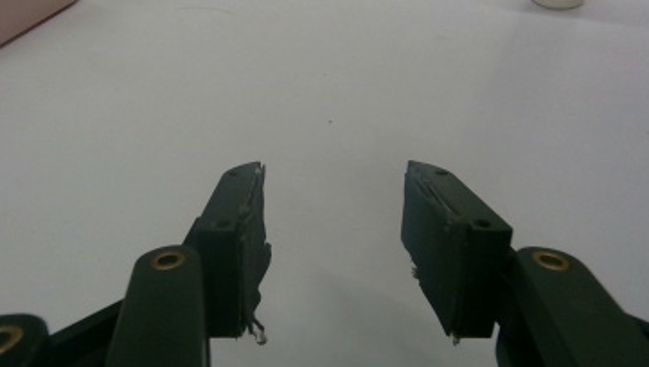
What's the distance to pixel 509,205 from the camera position? Roughly is fine. Answer: Approximately 6 in.
At what distance from the camera does pixel 238,80 appear? Roughly is fine. Answer: Approximately 9 in.
Please estimate how far pixel 525,170 lies from pixel 556,17. Roughly is fine. Answer: Approximately 5 in.
From the camera's point of view, is pixel 525,170 or pixel 432,366 farther away? Answer: Pixel 525,170.
What's the camera's distance to pixel 567,31? Roughly is fine. Answer: Approximately 9 in.
dist pixel 313,166 to pixel 509,205? Roughly is fine. Answer: Approximately 3 in.
what depth is pixel 556,17 at
Roughly is fine. Answer: Approximately 10 in.
